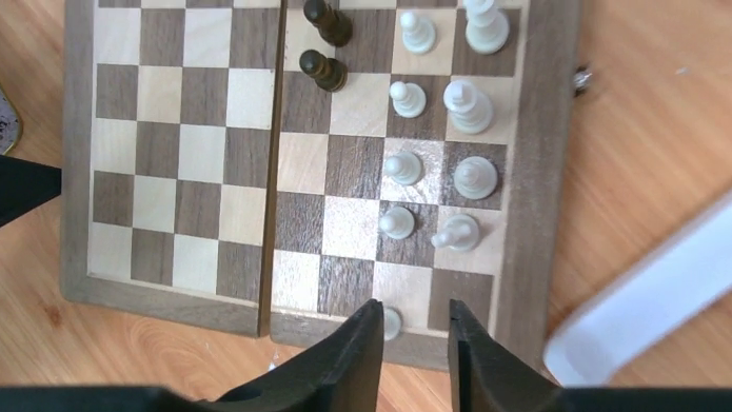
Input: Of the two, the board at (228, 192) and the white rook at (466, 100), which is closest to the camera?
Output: the white rook
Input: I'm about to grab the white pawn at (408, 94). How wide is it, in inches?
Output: 0.6 inches
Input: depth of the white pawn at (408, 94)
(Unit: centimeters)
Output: 20.4 centimeters
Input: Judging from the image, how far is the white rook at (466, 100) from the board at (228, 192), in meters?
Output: 0.137 meters
